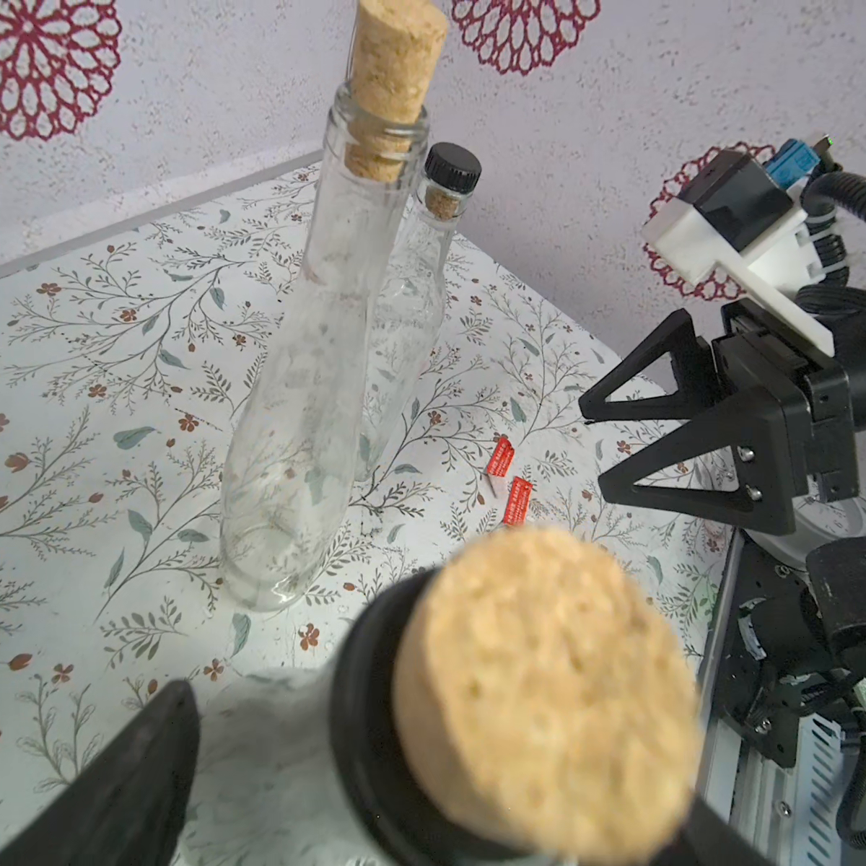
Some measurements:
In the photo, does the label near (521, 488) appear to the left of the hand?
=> no
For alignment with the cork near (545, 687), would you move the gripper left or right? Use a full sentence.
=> Measured against the claw, the cork near (545, 687) lies right.
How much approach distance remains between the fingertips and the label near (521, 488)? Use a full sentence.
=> The along-axis distance from the fingertips to the label near (521, 488) works out to 33.9 centimetres.
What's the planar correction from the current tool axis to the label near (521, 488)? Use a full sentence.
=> To center the label near (521, 488) on the tool axis, the gripper moves 13.5 centimetres right and 17.9 centimetres down.
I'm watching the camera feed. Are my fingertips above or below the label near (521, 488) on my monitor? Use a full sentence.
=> The fingertips appear below the label near (521, 488) in the picture.
